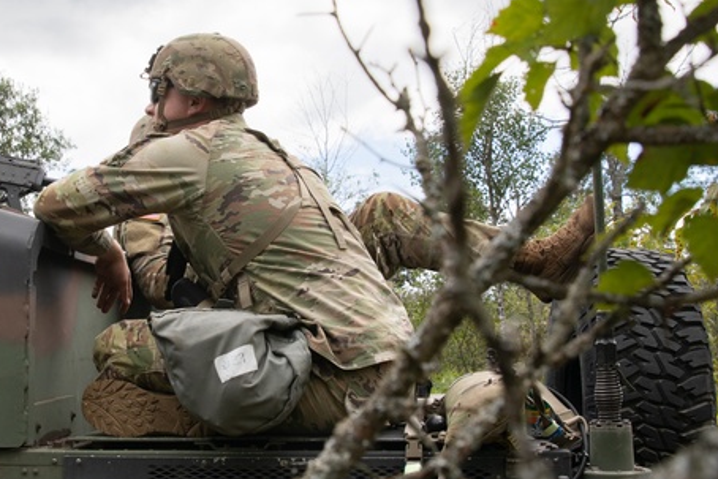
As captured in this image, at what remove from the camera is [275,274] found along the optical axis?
10.0 ft

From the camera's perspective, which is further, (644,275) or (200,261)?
(200,261)

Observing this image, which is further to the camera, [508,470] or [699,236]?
[508,470]

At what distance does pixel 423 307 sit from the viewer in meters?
10.4

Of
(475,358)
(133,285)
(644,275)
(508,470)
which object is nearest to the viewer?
(644,275)

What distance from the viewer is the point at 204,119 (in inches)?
138

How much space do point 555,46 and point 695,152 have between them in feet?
0.59

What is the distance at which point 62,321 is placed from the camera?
3.25 m

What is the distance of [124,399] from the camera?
9.74 feet

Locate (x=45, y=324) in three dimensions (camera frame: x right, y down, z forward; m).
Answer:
(-0.91, 0.25, 3.05)

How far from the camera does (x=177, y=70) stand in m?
3.45

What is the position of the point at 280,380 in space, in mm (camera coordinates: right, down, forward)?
(-190, 337, 2583)

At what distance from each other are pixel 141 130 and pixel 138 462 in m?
1.35

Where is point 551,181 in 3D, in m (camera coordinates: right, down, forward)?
(0.16, -0.05, 0.97)

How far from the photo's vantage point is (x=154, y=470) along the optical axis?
8.59 ft

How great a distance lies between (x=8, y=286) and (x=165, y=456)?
0.61m

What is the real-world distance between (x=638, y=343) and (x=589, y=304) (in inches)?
98.2

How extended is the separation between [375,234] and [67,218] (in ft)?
4.00

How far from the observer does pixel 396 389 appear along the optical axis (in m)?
0.99

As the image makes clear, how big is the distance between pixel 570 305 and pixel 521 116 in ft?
26.5

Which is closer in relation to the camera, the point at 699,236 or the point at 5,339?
the point at 699,236

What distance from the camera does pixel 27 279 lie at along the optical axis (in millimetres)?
2739

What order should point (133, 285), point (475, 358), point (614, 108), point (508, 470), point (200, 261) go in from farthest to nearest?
point (475, 358)
point (133, 285)
point (200, 261)
point (508, 470)
point (614, 108)
